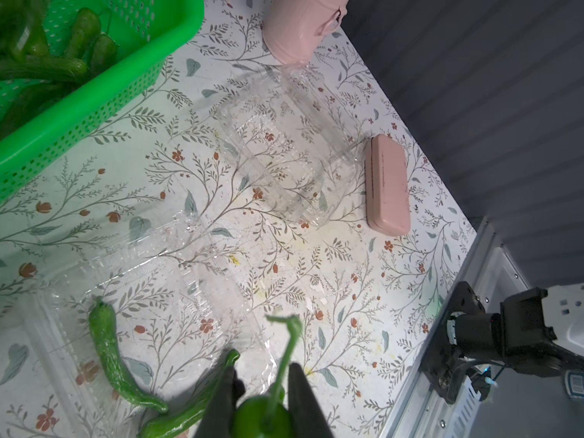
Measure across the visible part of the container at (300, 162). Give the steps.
Actual size ≈ 21.3 cm
Edge pixels: (241, 91), (339, 204)
Apparent size = √((339 − 241)² + (204 − 91)²) = 150 px
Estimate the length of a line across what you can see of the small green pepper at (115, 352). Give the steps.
Actual size ≈ 8.7 cm
Edge pixels: (91, 310), (145, 406)
Apparent size = √((145 − 91)² + (406 − 310)²) = 110 px
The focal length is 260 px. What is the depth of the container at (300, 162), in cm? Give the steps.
Depth = focal length × actual size / apparent size = 260 × 21.3 / 150 = 36.9 cm
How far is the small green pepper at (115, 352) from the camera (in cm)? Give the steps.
Depth = focal length × actual size / apparent size = 260 × 8.7 / 110 = 20.6 cm
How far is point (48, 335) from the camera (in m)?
0.210
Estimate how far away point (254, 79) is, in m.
0.393
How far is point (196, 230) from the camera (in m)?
0.288
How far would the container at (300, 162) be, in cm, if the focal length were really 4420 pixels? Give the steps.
Depth = focal length × actual size / apparent size = 4420 × 21.3 / 150 = 627.6 cm
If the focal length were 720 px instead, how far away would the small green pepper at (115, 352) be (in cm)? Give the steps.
Depth = focal length × actual size / apparent size = 720 × 8.7 / 110 = 56.9 cm
